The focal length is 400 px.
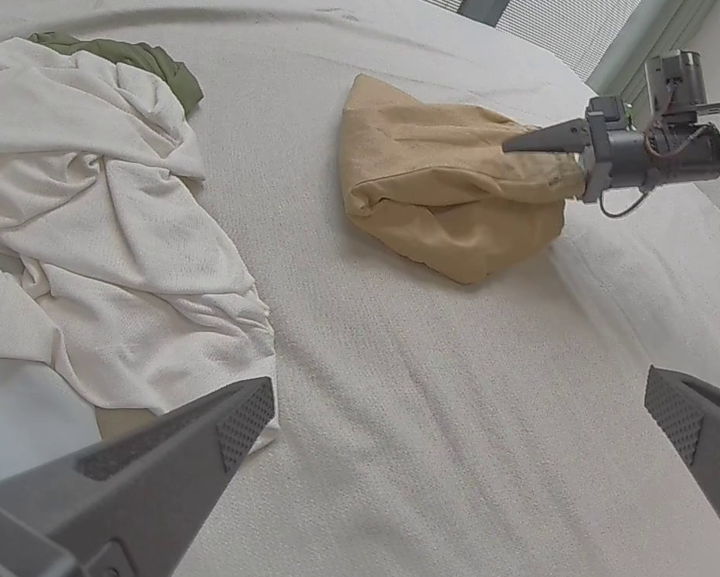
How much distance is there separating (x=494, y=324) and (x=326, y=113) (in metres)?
0.272

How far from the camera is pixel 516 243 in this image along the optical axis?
338 mm

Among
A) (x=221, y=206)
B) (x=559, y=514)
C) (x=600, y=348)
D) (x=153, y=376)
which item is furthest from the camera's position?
(x=600, y=348)

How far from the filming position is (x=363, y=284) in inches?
11.41

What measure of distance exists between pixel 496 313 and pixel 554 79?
993mm

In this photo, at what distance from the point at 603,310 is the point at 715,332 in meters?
0.215

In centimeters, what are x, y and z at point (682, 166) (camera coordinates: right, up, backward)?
(29.2, 9.8, -27.6)

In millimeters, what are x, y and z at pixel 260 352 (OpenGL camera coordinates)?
(-55, -36, -228)

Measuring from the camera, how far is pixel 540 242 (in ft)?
1.159

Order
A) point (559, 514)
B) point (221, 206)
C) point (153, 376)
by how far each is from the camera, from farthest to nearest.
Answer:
point (221, 206) > point (559, 514) > point (153, 376)

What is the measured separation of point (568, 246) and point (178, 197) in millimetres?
381

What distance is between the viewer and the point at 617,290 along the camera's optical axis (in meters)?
0.386

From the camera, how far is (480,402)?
0.861 ft

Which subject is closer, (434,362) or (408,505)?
(408,505)

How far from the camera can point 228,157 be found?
31.2 cm

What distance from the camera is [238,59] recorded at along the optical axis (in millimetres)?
397

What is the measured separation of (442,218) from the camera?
318mm

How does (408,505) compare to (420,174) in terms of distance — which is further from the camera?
(420,174)

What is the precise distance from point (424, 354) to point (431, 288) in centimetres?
5.9

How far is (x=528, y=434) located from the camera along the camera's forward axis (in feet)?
0.841

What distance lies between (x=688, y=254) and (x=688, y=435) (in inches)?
25.36

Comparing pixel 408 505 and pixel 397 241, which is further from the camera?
pixel 397 241

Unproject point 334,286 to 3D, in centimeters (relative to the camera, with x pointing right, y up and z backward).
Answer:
(-1.7, 0.1, -28.1)
